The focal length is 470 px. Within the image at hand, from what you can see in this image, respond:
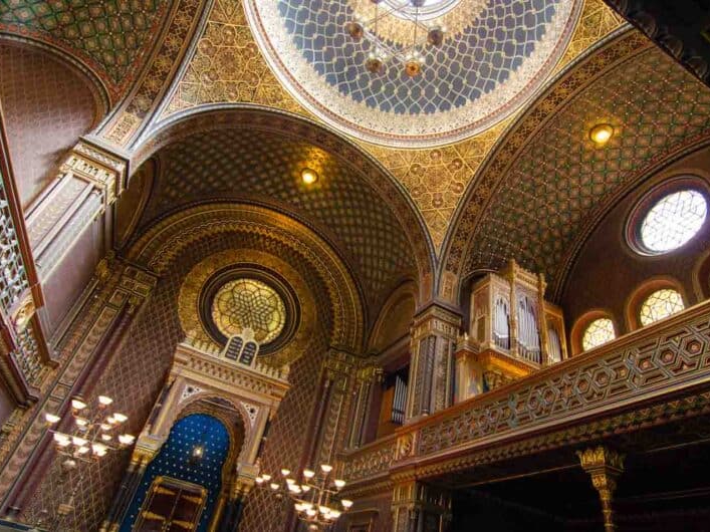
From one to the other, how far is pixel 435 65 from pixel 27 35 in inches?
361

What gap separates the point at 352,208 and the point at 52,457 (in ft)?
31.4

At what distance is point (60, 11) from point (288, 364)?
9.92m

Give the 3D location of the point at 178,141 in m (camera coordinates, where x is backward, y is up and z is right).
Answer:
(-11.07, 2.92, -4.12)

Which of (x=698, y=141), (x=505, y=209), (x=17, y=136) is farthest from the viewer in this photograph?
(x=505, y=209)

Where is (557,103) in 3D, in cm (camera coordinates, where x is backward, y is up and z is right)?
(-1058, 366, 459)

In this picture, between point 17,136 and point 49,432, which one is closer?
point 17,136

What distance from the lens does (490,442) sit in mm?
7185

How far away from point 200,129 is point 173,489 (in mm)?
8699

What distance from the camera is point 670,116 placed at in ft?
33.0

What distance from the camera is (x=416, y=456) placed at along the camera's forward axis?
8.98 metres

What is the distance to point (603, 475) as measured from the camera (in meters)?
5.75

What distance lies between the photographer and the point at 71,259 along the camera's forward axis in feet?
31.8

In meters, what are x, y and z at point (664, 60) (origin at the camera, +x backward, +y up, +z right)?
(-9.18, 4.04, 6.10)

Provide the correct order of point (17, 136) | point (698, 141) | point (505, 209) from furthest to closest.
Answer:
point (505, 209)
point (698, 141)
point (17, 136)

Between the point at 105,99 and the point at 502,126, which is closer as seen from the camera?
the point at 105,99

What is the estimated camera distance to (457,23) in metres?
12.4

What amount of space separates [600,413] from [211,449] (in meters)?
9.97

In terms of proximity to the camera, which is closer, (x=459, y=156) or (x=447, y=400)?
(x=447, y=400)

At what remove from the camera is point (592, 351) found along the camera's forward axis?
21.2 ft

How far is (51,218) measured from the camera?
7.81m

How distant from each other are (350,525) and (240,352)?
5.55 meters

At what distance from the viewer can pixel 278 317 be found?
14853 mm
